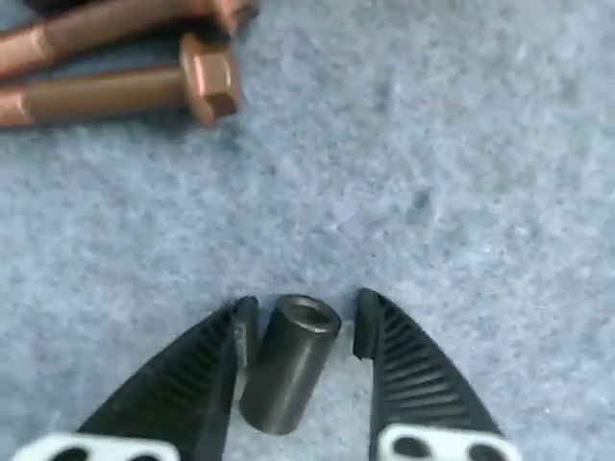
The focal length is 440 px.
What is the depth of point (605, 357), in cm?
13.0
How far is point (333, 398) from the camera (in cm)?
12.9
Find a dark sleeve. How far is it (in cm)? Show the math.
Pixel: (287, 370)
Edge pixels: (258, 428), (314, 299)
Apparent size = √((314 − 258)² + (428 − 299)²) = 141 px
Real size ≈ 3.5 cm
Depth = focal length × real size ÷ apparent size = 440 × 3.5 ÷ 141 = 10.9 cm
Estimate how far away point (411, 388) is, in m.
0.088
